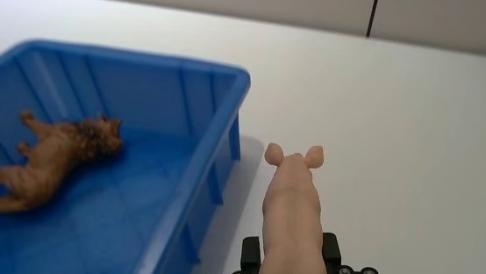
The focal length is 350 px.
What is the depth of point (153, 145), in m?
0.28
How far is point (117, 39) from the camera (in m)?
0.41
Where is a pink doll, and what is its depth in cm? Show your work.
Pixel: (291, 228)
Edges: (262, 230), (322, 230)
Size in the image = 322 − 262 = 60 px
Actual size ≈ 2.7 cm
Depth = focal length × actual size ÷ size in the image = 350 × 2.7 ÷ 60 = 15.8 cm
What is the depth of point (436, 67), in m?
0.40
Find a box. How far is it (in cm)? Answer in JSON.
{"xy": [219, 137], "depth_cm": 19.7}
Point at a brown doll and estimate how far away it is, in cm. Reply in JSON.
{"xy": [58, 155], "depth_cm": 23.7}
